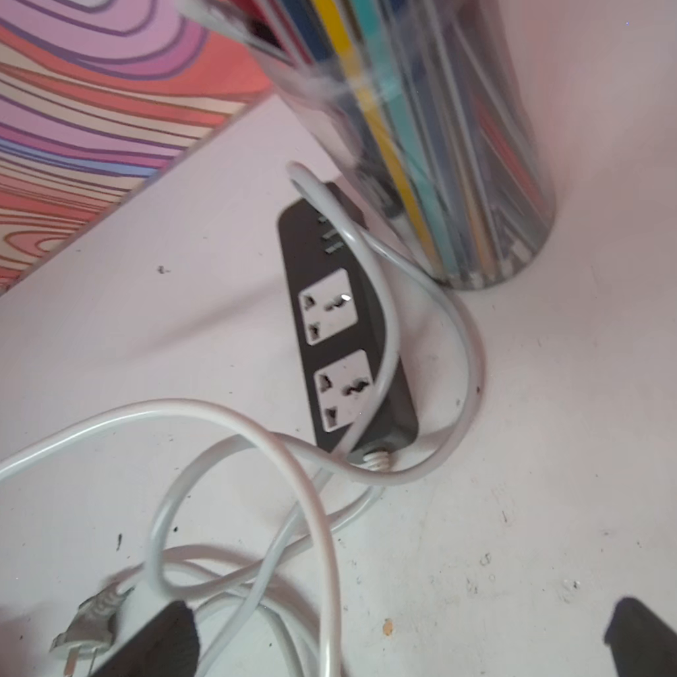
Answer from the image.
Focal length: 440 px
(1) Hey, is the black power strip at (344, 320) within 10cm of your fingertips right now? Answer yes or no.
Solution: No.
